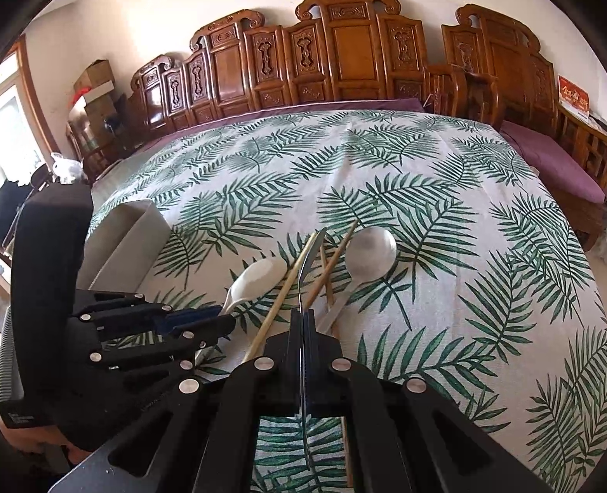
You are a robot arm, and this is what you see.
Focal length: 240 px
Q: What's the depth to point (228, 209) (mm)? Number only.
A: 289
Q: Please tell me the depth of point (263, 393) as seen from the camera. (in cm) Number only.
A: 6.7
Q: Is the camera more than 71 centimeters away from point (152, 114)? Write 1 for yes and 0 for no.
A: 1
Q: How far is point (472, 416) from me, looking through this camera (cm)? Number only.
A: 9.4
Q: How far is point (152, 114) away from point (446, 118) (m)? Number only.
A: 1.859
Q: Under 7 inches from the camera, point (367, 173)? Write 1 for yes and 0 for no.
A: 0
